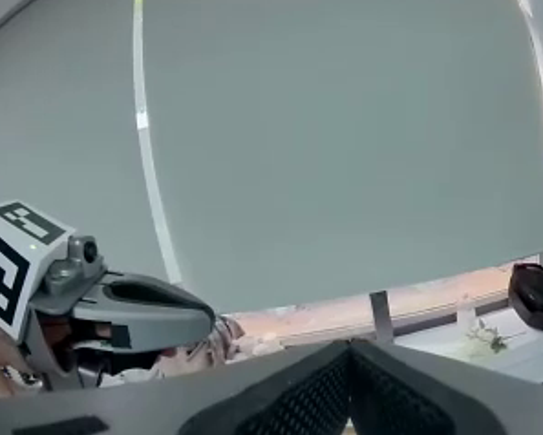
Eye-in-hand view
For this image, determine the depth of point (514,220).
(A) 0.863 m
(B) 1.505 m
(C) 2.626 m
(A)
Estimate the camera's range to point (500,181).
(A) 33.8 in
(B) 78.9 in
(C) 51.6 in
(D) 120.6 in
(A)
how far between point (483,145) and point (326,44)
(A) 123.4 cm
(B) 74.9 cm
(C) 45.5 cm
(B)
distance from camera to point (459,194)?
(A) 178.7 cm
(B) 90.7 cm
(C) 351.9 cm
(B)
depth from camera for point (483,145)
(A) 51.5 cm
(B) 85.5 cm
(B)
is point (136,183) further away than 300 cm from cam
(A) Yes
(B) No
(B)
